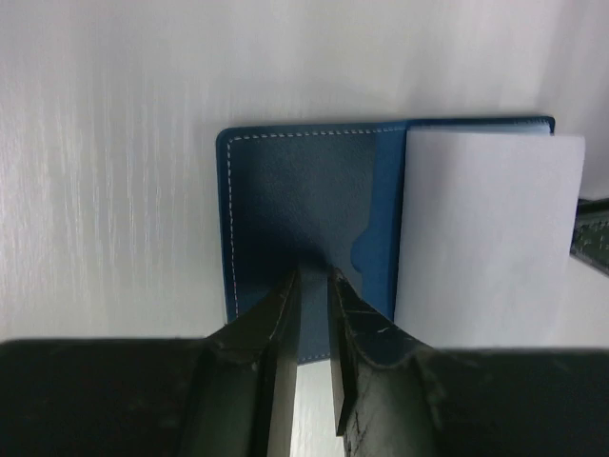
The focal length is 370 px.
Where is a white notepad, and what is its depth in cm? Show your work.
Position in the image: (491, 197)
Edge pixels: (402, 235), (569, 246)
Size in pixels = √((569 − 402)² + (246 − 235)²) = 167 px
Actual size ≈ 6.6 cm
Depth = focal length × actual size ÷ size in pixels = 370 × 6.6 ÷ 167 = 14.6 cm
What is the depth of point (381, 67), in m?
0.144
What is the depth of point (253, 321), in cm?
9.1
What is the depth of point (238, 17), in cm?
12.1
